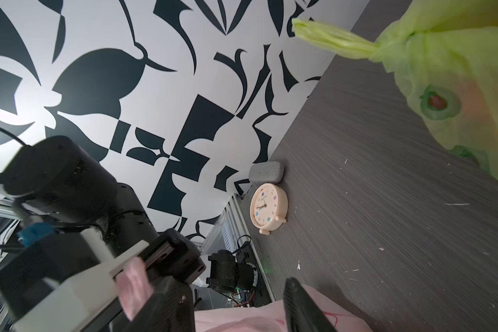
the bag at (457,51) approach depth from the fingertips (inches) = 6.4
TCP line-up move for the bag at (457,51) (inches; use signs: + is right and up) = [8.3, 3.8]
